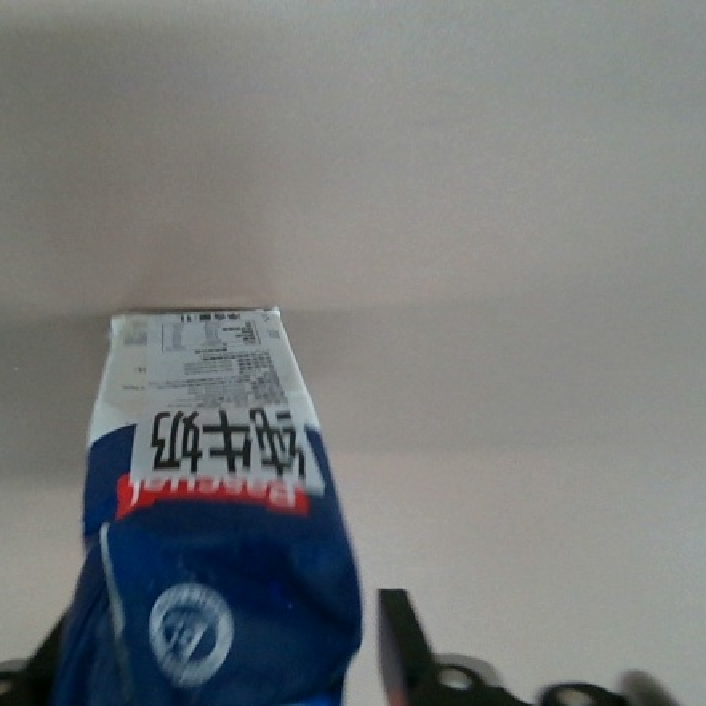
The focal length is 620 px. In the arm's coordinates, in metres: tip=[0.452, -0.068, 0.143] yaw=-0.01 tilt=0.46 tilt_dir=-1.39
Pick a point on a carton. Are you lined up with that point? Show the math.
Carton: pixel (208, 498)
Spot straight below the gripper: (227, 353)
Error right in the image ≈ -0.005 m
Error up in the image ≈ 0.045 m (measured parallel to the ground, though from here the point appears below the landing spot)
Image right, in the arm's axes = (cos(yaw), sin(yaw)) = (cos(-0.01), sin(-0.01)) = (1.000, -0.010)
Image up, in the arm's axes = (-sin(yaw), cos(yaw)) = (0.010, 1.000)
Move = error right * image right + error up * image up = -0.005 * (1.000, -0.010) + 0.045 * (0.010, 1.000) = (-0.005, 0.045) m
Goal = tip + move = (0.452, -0.068) + (-0.005, 0.045) = (0.447, -0.023) m
Length of the move = sqrt((-0.005)^2 + 0.045^2) = 0.045 m
Lined up (within 0.02 m)? 0.045 >= 0.02, so no
